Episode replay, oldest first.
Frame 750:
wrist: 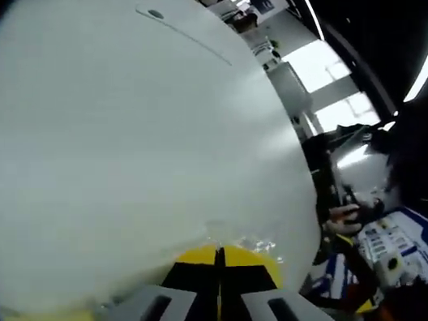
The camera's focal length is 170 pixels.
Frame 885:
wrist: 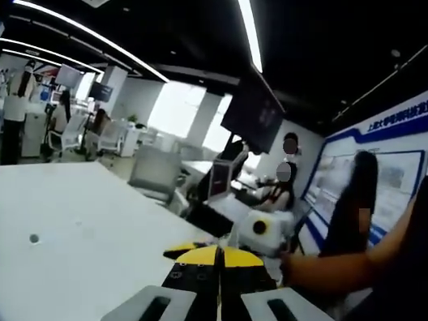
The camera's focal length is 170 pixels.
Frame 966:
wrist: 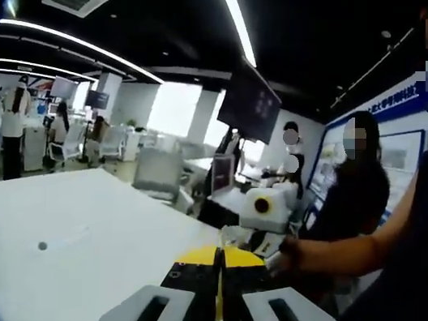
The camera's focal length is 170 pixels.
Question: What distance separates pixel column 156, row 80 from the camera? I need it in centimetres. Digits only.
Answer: 468.5

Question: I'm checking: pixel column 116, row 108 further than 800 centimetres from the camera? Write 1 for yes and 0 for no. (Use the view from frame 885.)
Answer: 0

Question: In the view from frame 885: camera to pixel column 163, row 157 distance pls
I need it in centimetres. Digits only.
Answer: 159.8

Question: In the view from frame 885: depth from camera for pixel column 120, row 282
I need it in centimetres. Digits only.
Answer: 33.5

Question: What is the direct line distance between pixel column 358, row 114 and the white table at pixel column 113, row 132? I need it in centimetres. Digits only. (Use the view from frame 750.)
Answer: 478.5

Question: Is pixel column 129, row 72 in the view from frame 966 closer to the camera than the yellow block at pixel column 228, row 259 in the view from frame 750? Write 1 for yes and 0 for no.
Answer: 0

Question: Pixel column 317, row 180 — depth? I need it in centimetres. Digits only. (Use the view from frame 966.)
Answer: 307.6

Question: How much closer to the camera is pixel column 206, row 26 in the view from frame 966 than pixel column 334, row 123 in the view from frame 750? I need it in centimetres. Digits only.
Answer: 130.9

